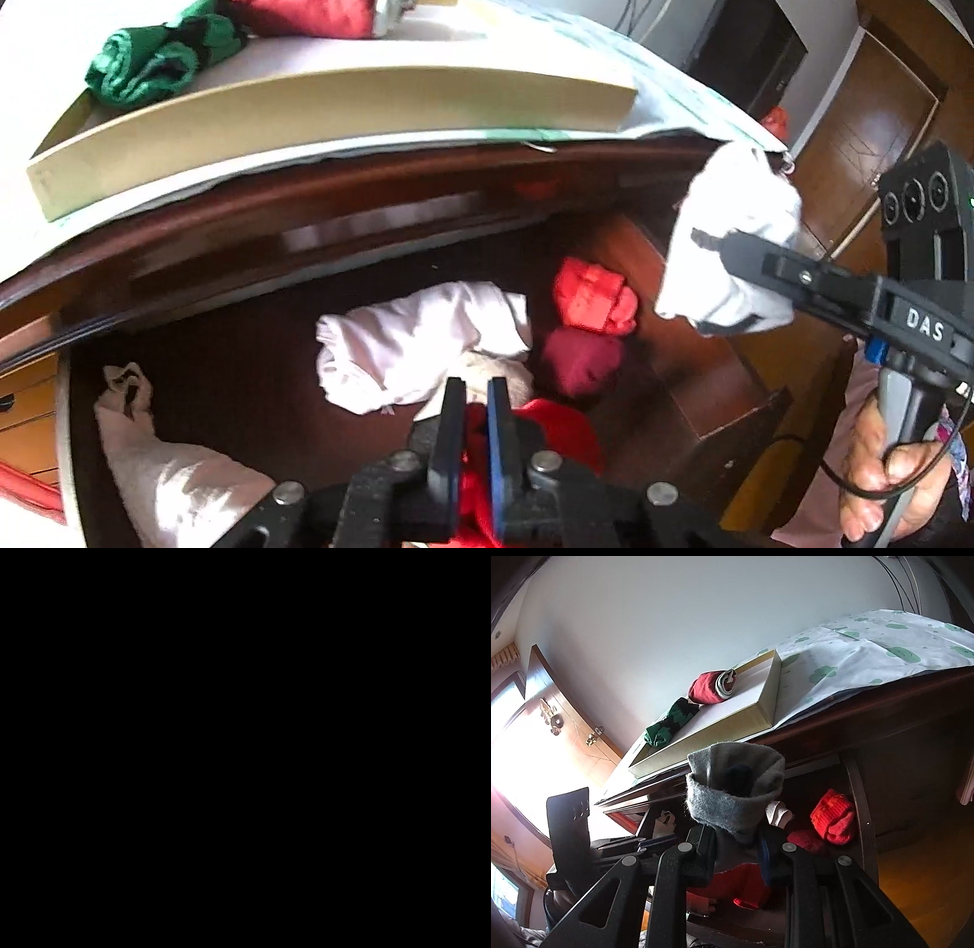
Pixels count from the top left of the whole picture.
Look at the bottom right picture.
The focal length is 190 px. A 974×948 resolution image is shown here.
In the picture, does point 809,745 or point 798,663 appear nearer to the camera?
point 809,745

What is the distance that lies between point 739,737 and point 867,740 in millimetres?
141

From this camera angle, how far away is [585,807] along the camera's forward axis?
18.1 centimetres

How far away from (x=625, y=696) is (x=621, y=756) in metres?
0.421

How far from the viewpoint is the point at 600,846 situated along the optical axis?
182 mm

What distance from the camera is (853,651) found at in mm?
191

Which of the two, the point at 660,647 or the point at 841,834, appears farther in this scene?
the point at 660,647

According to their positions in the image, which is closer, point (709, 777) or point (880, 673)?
point (709, 777)

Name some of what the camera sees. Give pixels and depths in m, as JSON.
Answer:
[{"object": "green-patterned cloth", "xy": [868, 650], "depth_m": 0.169}]

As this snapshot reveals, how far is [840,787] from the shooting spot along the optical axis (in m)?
0.248

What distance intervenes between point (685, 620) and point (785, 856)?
0.809 m

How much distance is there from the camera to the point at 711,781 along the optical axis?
96 millimetres

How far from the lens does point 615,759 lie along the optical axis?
42.35 inches

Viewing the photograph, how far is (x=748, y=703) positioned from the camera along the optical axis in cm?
26.8

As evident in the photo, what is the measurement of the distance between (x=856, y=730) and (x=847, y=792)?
11.9cm

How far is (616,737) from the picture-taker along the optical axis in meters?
1.079

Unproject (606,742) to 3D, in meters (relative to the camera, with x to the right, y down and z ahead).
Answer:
(-0.840, -0.141, 0.997)

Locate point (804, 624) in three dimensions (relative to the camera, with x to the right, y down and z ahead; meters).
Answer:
(0.250, -0.501, 0.490)
